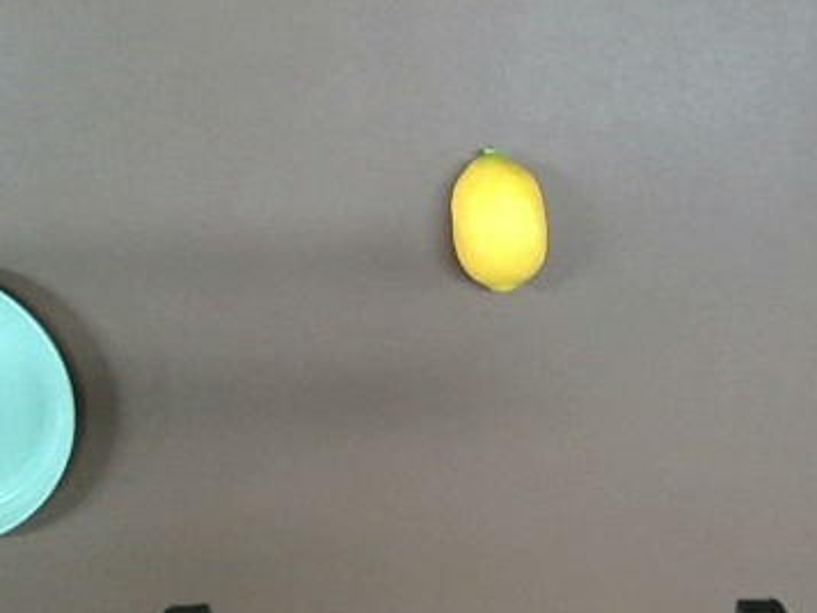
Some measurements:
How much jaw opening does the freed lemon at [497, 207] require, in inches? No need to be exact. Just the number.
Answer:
2
